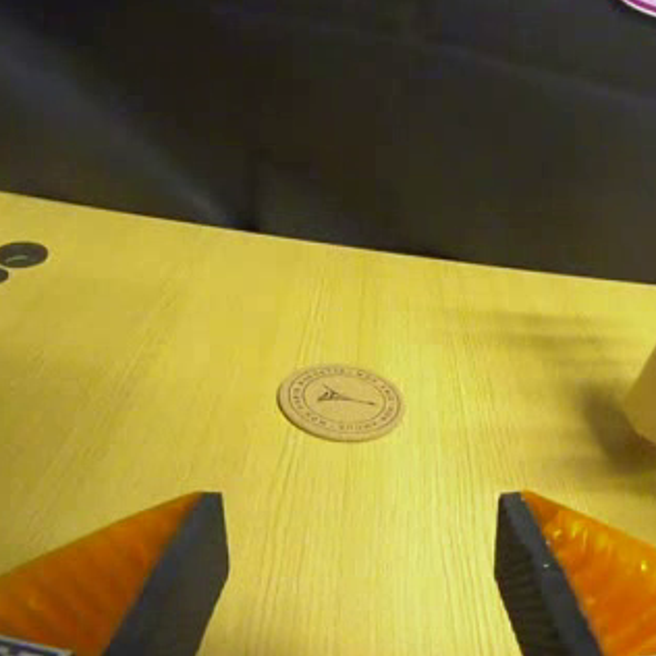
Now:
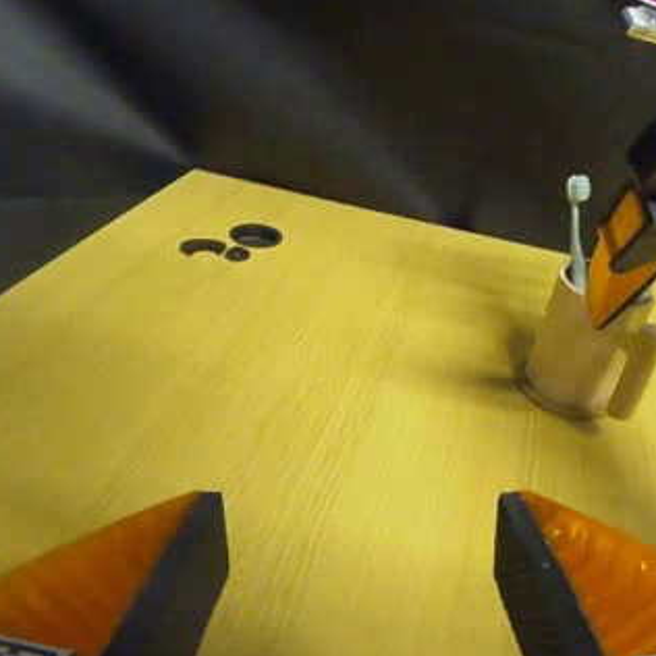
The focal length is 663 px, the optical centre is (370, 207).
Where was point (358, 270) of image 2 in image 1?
[134, 284]
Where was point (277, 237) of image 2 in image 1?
[43, 255]
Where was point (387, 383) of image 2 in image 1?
[129, 409]
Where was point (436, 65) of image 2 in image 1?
[188, 56]
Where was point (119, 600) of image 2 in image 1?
on the gripper
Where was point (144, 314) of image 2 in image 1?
out of view
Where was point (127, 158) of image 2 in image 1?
out of view
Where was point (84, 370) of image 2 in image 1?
out of view
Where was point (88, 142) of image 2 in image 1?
out of view
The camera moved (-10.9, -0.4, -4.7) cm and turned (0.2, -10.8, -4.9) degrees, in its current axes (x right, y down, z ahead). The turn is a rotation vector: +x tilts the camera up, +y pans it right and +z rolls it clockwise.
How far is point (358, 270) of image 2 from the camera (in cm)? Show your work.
Same point in image 1: (134, 284)
Lens distortion: too large to triangulate
Depth ≈ 64.5 cm
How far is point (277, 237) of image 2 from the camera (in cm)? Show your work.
Same point in image 1: (43, 255)
Lens distortion: too large to triangulate
Depth ≈ 67.7 cm
